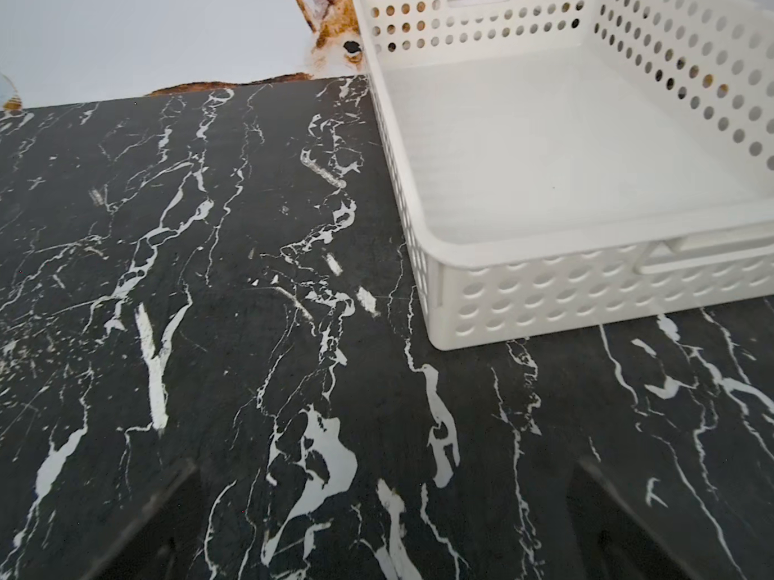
Q: Could you work out how far sideways the hand has to go to line up with the white perforated basket at (645,151)? Tell me briefly.
A: 7 inches right, approximately.
Q: Would the white perforated basket at (645,151) remain out ahead of the end effector after it moves 20 inches forward? Answer yes or no.
A: No.
